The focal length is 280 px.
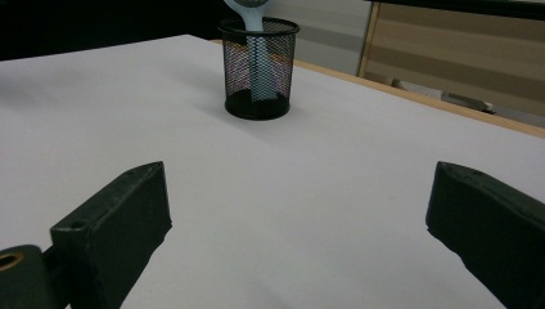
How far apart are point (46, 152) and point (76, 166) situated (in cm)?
4.2

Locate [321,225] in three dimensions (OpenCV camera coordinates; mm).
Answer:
(36, 52, 202)

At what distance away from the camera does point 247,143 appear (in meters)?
0.288

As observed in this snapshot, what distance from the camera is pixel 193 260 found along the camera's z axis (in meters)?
0.174

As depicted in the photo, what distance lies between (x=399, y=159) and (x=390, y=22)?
4.197ft

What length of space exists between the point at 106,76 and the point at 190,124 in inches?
8.35

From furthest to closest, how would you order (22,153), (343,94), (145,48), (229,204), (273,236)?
(145,48) → (343,94) → (22,153) → (229,204) → (273,236)

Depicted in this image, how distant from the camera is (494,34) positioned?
1.084 m

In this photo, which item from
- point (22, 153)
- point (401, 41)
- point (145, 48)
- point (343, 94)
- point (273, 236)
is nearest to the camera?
point (273, 236)

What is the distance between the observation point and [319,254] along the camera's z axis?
18.2 centimetres

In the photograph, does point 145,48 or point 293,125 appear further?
point 145,48

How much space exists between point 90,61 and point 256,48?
1.186 ft

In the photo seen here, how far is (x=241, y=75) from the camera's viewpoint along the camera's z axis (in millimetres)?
305

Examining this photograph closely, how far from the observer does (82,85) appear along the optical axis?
0.391 meters

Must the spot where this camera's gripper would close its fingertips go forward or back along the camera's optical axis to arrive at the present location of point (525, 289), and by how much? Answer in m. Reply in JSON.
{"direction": "back", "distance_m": 0.051}

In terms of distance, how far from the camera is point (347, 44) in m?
1.456

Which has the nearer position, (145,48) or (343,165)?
(343,165)

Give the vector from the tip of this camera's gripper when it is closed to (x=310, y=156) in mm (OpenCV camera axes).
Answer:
(29, -4, 162)

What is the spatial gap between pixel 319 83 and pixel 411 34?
3.593 ft

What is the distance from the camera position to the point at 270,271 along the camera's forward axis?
17.1 cm

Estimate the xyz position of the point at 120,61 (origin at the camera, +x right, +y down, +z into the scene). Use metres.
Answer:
(-0.267, -0.164, 0.489)

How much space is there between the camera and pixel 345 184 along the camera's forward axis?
24.1 centimetres

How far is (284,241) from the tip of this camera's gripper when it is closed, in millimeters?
93

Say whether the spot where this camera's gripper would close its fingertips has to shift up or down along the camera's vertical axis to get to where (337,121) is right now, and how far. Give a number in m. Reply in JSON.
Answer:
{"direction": "up", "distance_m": 0.046}

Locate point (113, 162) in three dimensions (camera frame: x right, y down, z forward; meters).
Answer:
(-0.143, 0.008, 0.251)

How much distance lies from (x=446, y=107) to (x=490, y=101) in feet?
3.382

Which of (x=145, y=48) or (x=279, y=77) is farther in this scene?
(x=145, y=48)
